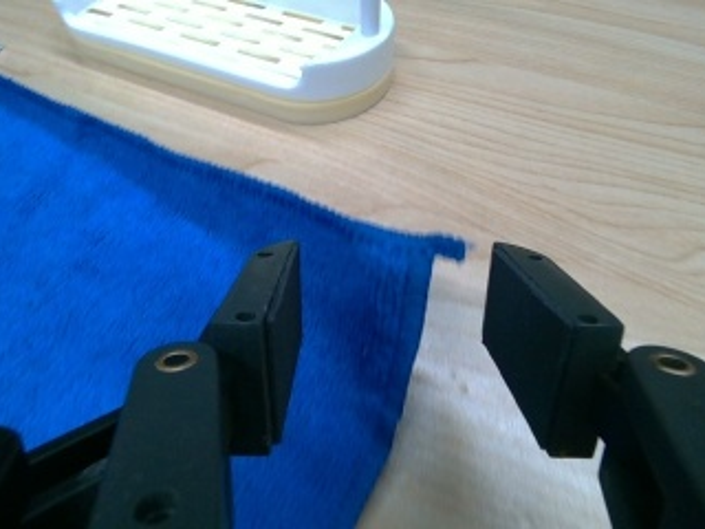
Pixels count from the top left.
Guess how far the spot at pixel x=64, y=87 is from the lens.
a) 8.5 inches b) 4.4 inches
a
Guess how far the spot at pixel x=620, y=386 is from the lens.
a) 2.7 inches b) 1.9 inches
a
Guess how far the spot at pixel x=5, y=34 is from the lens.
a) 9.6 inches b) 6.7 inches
a
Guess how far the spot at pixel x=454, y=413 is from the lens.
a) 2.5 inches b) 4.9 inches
b
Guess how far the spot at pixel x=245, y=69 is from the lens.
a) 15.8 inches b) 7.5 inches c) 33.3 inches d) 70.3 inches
b
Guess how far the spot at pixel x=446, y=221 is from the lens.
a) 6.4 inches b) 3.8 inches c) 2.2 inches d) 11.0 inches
a
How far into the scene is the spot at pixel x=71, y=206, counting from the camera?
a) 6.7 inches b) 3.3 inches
a
